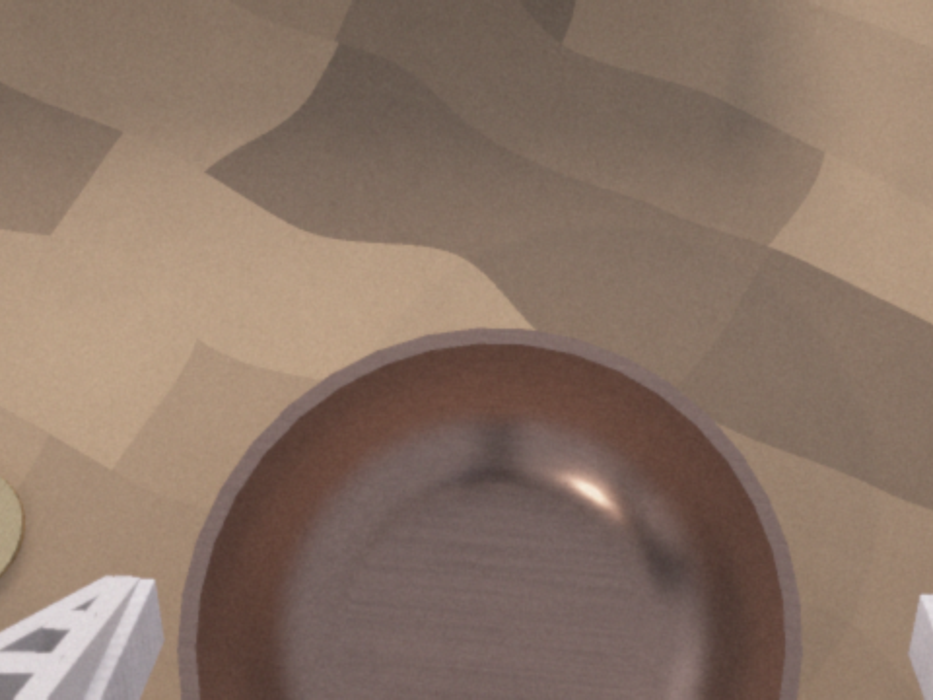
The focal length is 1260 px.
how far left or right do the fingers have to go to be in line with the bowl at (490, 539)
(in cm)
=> left: 1.2 cm
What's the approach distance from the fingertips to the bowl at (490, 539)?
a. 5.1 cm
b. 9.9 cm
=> b. 9.9 cm
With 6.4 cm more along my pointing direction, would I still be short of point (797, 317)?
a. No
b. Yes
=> b. Yes
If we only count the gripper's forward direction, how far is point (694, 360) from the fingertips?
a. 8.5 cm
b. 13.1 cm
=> b. 13.1 cm
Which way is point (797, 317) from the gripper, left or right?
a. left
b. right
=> b. right
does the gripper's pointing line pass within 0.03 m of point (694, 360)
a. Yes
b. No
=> b. No
